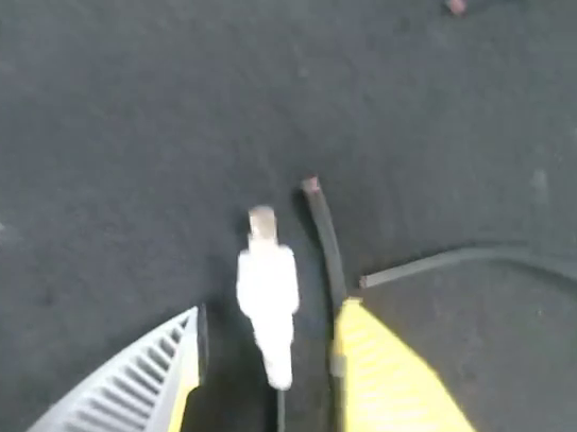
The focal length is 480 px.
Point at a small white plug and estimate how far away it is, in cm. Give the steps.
Position in the image: (267, 294)
Edge pixels: (237, 298), (299, 298)
Size in the image = 299 - 237 = 62 px
Actual size ≈ 1.7 cm
Distance from the camera = focal length * actual size / size in the image = 480 * 1.7 / 62 = 13.2 cm
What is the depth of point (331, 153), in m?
0.137
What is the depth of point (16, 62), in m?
0.106
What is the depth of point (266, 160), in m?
0.132
